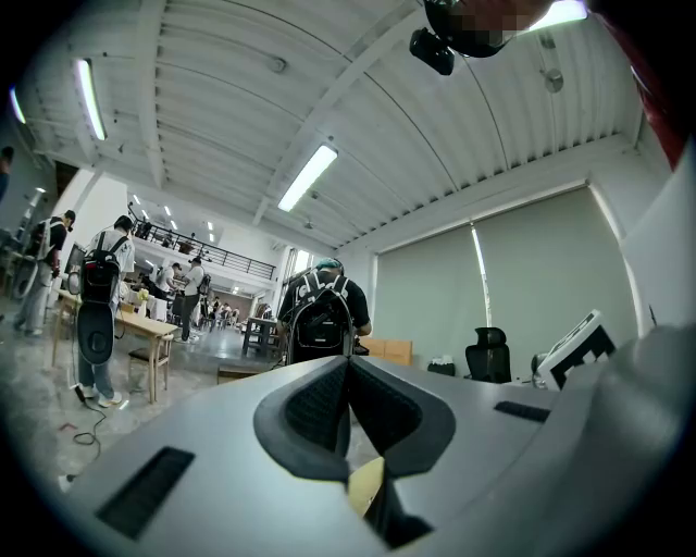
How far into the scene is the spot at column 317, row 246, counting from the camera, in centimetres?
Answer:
395.4 centimetres
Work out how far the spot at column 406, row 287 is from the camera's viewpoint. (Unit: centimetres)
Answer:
285.5 centimetres
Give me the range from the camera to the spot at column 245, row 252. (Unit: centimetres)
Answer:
492.4 centimetres
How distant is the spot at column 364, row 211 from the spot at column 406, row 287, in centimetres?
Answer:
156.9 centimetres
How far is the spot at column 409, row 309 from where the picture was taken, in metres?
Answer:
2.709 metres
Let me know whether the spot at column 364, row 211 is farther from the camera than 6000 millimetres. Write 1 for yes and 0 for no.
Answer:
0
